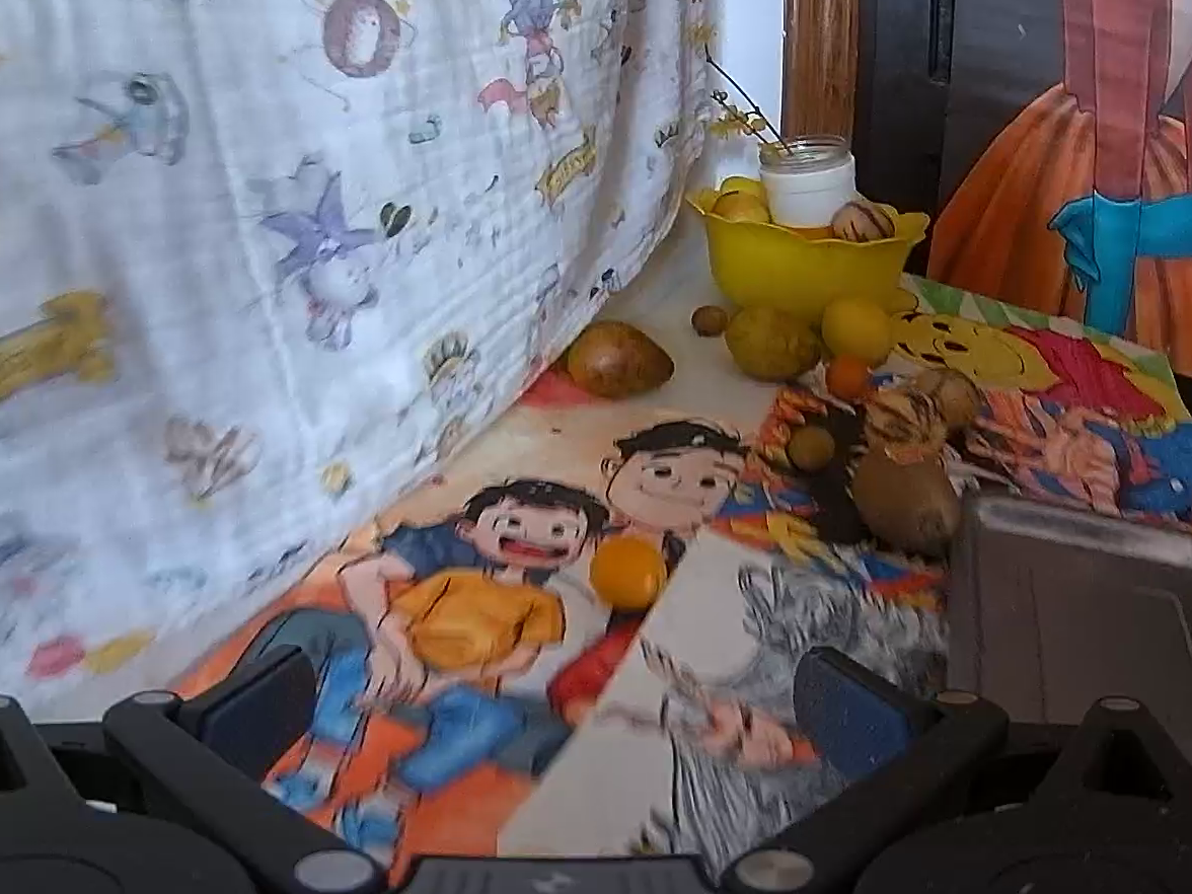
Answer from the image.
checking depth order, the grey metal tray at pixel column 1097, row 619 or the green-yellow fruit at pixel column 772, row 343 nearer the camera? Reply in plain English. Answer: Depth-wise, of the grey metal tray at pixel column 1097, row 619 and the green-yellow fruit at pixel column 772, row 343, the nearer is the grey metal tray.
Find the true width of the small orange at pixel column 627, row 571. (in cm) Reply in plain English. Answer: The small orange at pixel column 627, row 571 is approximately 3.5 cm in width.
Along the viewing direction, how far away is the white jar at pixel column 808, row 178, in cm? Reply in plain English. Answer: Looking through the camera, the white jar at pixel column 808, row 178 is about 54.9 cm away.
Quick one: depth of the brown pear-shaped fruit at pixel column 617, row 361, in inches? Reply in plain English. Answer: Looking through the camera, the brown pear-shaped fruit at pixel column 617, row 361 is about 19.5 in away.
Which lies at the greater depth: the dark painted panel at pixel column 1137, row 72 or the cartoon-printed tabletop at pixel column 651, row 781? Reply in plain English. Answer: Out of the dark painted panel at pixel column 1137, row 72 and the cartoon-printed tabletop at pixel column 651, row 781, the one further from the camera is the dark painted panel.
